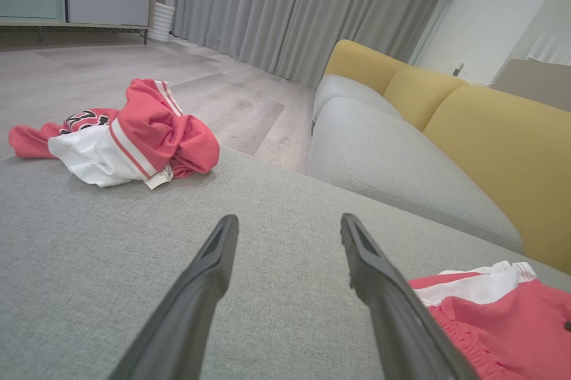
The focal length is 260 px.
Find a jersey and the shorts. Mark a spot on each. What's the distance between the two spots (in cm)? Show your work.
Jersey: pixel (125, 132), depth ≈ 25.4 cm
Shorts: pixel (509, 327), depth ≈ 24.4 cm
Difference across the image ≈ 42.7 cm
Depth difference = 25.4 − 24.4 = 1.0 cm
Total distance = √(difference across the image² + depth difference²) = √(42.7² + 1.0²) = 42.7 cm
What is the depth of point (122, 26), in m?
2.045
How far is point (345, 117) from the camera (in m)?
1.067
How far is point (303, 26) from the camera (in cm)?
314.2
